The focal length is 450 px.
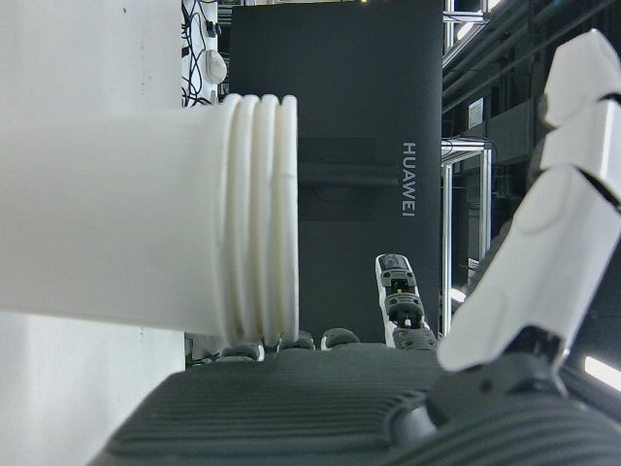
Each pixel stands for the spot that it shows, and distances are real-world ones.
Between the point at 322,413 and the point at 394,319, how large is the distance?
12.1 centimetres

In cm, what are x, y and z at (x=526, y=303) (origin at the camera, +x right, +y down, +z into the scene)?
(3.6, 1.1, 7.6)

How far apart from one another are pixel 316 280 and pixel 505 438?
0.604 m

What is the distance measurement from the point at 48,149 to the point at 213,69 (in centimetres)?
97.9

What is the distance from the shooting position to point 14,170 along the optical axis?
117 millimetres

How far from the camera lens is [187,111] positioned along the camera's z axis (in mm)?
124

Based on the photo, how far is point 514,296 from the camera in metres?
0.077

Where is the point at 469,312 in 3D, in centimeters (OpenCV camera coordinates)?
(2.9, 1.4, 8.2)

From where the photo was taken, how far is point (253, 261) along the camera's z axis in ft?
0.383

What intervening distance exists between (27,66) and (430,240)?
0.543m

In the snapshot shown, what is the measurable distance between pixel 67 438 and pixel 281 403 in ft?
0.717

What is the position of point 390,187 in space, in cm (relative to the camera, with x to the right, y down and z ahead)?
(11.3, -6.9, 64.7)

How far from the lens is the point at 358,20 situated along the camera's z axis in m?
0.659

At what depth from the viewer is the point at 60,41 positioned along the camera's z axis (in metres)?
0.234

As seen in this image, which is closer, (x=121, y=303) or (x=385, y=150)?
(x=121, y=303)

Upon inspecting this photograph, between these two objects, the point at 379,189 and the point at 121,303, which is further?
the point at 379,189

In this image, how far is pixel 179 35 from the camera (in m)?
0.458

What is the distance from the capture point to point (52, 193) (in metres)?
0.115

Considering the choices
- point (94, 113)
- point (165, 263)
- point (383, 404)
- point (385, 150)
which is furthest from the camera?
point (385, 150)

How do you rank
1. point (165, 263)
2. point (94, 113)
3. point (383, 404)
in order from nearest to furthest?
1. point (383, 404)
2. point (165, 263)
3. point (94, 113)

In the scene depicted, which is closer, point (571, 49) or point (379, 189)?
point (571, 49)

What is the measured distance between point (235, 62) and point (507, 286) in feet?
2.201

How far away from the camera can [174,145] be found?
0.117 metres
